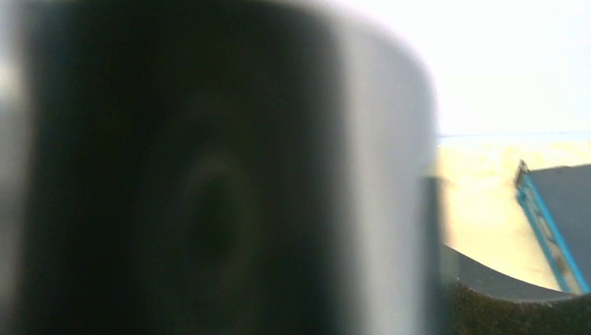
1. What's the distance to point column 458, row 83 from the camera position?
454 mm
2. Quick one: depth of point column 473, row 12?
394 mm
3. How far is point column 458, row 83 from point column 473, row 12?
90 mm
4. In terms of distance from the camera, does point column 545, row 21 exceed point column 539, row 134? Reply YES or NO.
NO
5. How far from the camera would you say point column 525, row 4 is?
375 mm
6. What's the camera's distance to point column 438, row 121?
496 mm
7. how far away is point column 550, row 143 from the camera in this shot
444 mm
